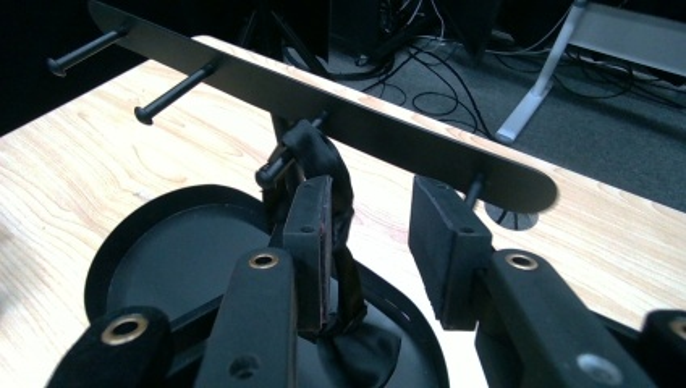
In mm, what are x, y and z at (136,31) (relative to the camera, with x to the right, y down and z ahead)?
(-107, -85, 182)

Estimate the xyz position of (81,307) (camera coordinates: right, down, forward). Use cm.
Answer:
(-21.4, 9.4, 28.7)

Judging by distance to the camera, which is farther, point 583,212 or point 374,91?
point 374,91

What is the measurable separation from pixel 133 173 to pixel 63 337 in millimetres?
174

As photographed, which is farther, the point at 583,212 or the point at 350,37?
the point at 350,37

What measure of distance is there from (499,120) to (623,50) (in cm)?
45.6

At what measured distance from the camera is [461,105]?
148.9cm

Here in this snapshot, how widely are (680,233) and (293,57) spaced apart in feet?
4.678

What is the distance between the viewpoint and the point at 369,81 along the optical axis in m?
1.612

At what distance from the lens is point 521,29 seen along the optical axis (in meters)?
1.630

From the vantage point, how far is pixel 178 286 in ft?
0.963

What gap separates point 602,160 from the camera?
4.124ft

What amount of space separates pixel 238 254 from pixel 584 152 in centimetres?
140.0

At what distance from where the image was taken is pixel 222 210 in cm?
34.2

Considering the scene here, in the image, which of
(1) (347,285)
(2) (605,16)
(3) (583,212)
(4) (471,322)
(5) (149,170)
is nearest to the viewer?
(4) (471,322)

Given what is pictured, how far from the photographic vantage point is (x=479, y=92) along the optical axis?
5.051 ft

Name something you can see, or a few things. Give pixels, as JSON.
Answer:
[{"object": "black looped strap", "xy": [330, 170]}]

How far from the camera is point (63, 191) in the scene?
369 mm
